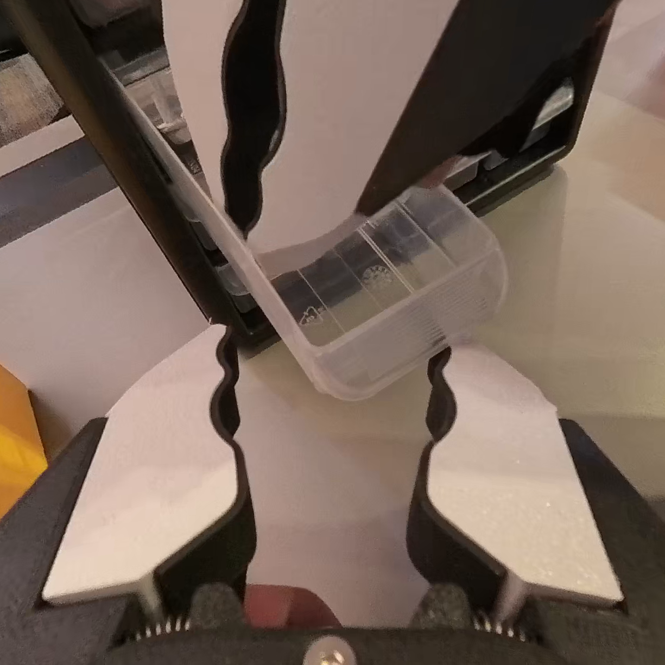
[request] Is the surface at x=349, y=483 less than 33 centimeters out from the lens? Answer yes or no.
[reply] yes
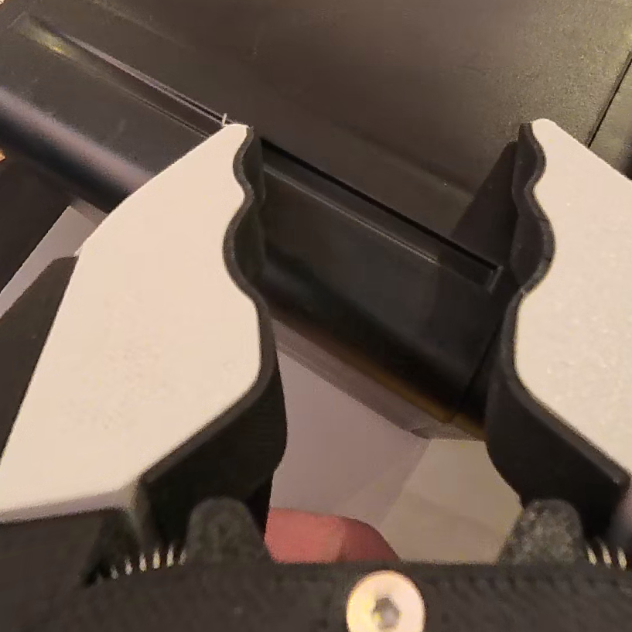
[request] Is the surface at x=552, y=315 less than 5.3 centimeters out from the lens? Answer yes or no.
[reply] no
